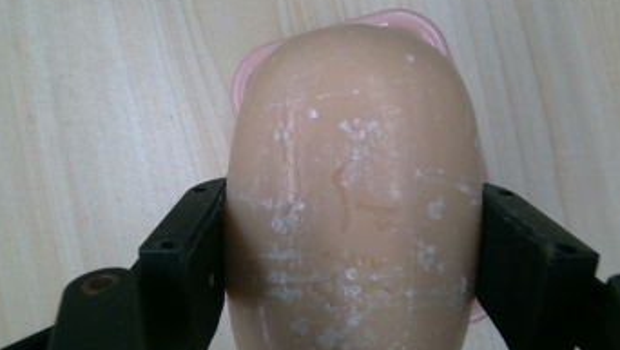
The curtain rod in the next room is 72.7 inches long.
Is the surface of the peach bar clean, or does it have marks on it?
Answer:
It has whitish flecks and scuff marks on it.
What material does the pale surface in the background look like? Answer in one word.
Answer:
Wood
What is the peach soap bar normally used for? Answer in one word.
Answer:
Washing
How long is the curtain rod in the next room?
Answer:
The curtain rod is 72.7 inches long.
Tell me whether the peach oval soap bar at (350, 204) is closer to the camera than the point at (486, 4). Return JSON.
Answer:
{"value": true}
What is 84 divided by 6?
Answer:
84 divided by 6 is 14.
